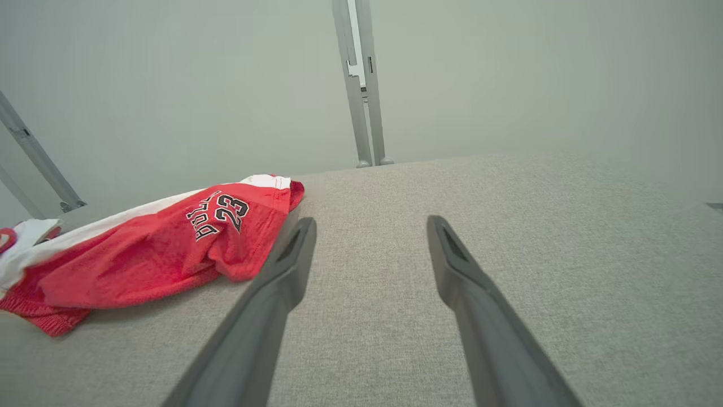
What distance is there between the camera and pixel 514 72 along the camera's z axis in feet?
2.173

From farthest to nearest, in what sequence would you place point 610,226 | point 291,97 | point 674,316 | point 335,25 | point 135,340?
point 291,97 > point 335,25 > point 610,226 > point 135,340 > point 674,316

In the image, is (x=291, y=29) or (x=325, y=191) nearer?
(x=325, y=191)

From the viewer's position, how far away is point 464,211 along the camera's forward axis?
12.80 inches

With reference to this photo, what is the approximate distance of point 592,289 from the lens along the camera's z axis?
0.222 metres

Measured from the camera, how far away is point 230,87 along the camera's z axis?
2.337ft

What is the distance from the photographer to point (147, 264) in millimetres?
261

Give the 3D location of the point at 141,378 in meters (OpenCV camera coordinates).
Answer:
(-0.175, 0.139, 0.212)

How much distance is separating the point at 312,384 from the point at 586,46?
851 millimetres

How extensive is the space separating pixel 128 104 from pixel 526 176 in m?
0.966

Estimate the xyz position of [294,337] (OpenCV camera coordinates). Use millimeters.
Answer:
(-54, 108, 221)

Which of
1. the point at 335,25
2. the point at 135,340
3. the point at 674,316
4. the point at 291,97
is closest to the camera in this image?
the point at 674,316

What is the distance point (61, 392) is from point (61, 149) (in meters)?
0.963

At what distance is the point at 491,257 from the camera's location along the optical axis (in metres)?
0.262

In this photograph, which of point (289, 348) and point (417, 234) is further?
point (417, 234)

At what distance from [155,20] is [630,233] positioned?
3.142 ft

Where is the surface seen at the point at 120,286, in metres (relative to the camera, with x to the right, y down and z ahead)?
(-0.221, 0.077, 0.247)

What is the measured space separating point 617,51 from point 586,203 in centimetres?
57.6

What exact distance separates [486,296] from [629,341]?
20.4cm

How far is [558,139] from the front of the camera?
74.4 cm

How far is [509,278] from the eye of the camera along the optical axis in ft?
0.787

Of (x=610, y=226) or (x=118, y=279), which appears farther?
(x=610, y=226)

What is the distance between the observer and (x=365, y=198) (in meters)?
0.379
